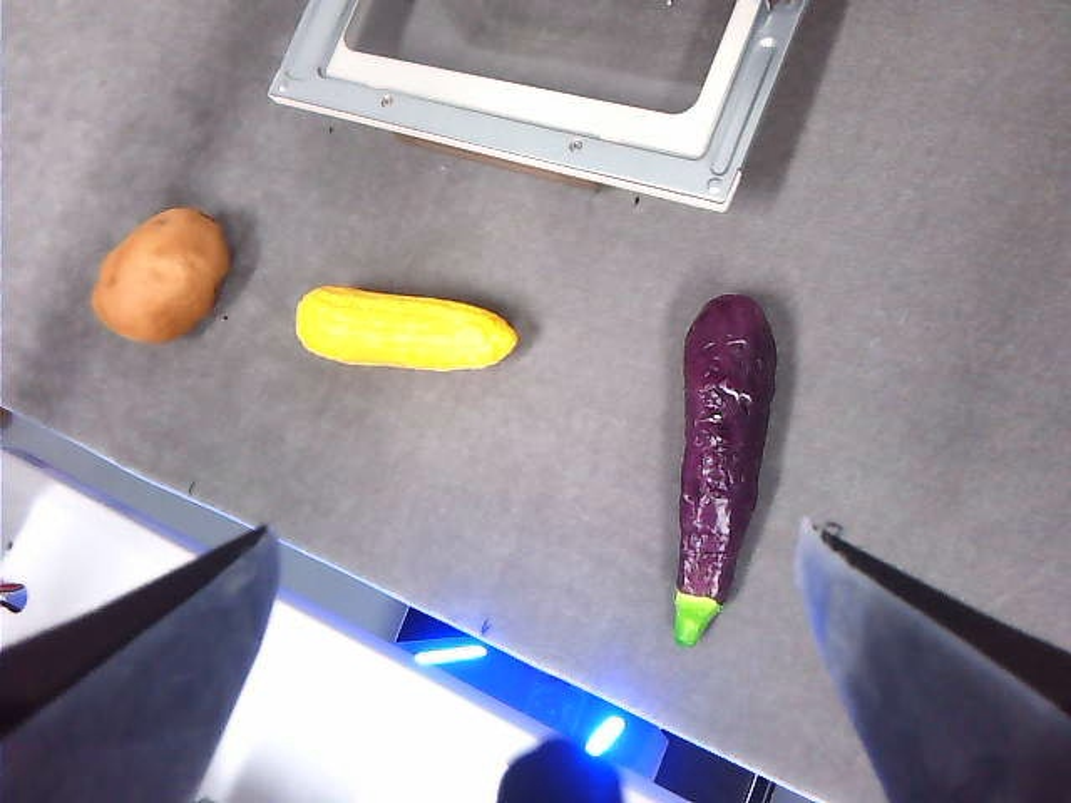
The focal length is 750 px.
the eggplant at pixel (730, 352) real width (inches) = 1.4
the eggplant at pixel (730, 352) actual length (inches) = 5.8
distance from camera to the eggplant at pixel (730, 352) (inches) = 13.7
